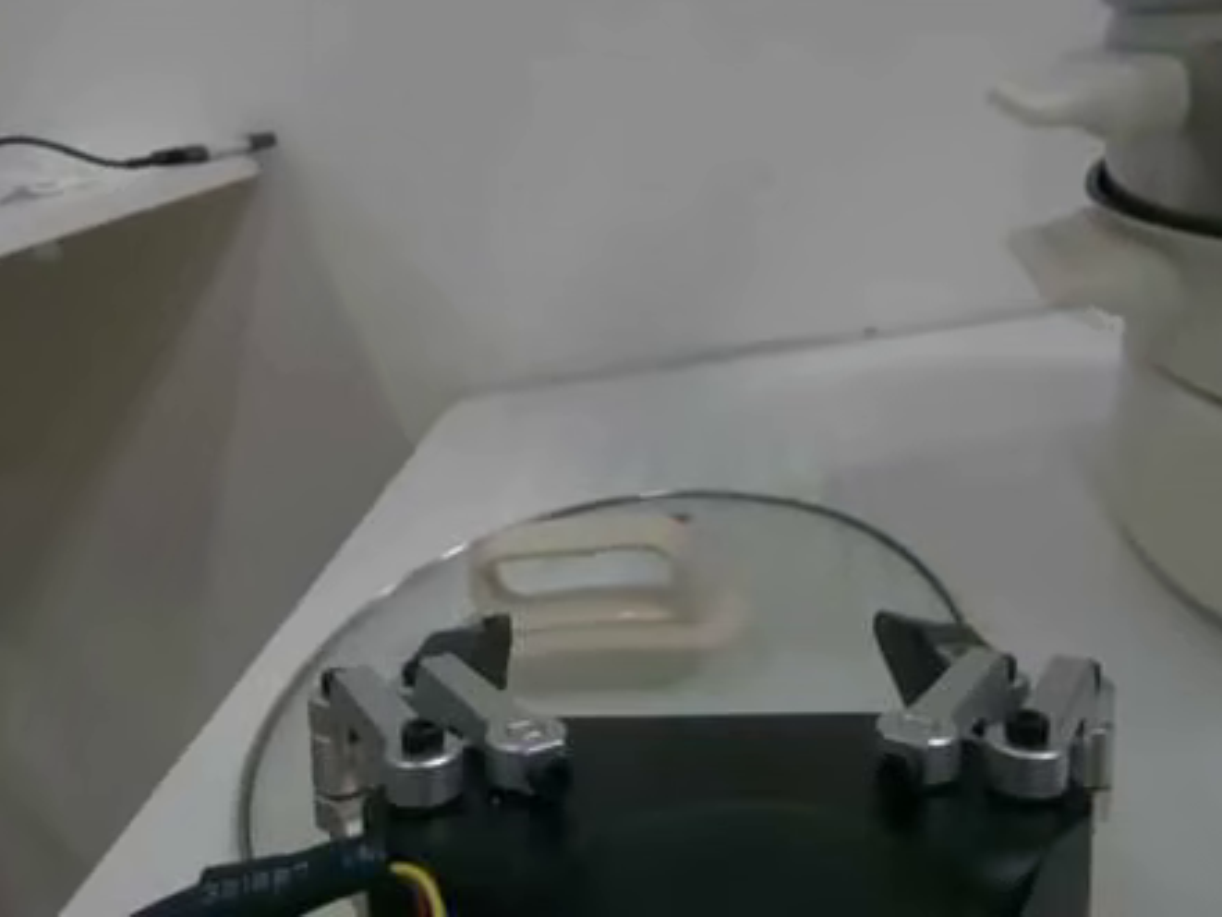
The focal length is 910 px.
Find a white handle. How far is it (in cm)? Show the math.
Pixel: (1104, 92)
Edge pixels: (990, 96), (1187, 96)
Apparent size = 1187 - 990 = 197 px
True size ~ 6.4 cm
Distance from the camera = focal length * true size / apparent size = 910 * 6.4 / 197 = 29.6 cm
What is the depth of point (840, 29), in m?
0.591
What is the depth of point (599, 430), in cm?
60.0
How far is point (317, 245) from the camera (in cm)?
67.9
